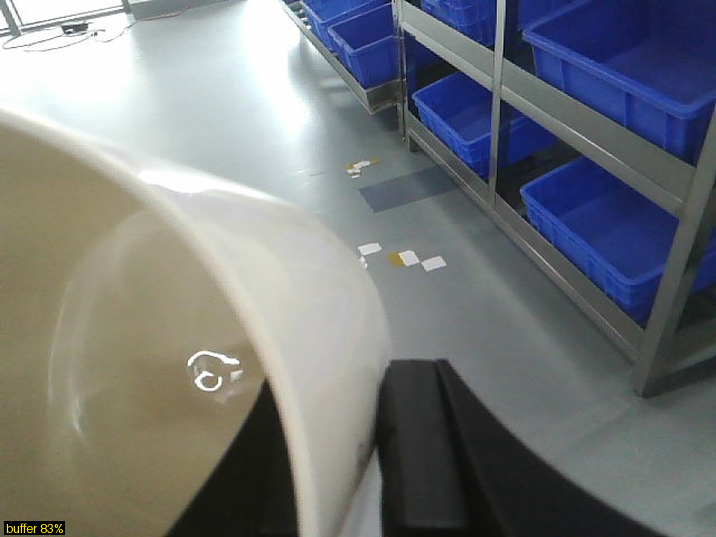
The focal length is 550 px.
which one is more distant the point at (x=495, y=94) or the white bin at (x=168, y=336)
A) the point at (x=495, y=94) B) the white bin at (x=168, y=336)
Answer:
A)
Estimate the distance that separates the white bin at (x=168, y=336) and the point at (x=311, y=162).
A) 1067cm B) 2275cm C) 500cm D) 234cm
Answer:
D)
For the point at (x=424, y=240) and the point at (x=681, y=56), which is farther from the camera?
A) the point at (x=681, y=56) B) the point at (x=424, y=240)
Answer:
B)
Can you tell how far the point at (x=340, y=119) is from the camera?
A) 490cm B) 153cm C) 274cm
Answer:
C)
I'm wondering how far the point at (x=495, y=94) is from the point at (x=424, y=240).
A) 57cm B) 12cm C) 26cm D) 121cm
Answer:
A)
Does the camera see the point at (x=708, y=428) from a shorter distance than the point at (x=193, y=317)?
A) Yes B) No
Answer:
B)
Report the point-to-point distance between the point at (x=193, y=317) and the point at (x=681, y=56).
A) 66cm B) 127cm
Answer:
B)
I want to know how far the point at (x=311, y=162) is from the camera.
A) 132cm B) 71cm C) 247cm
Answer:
C)
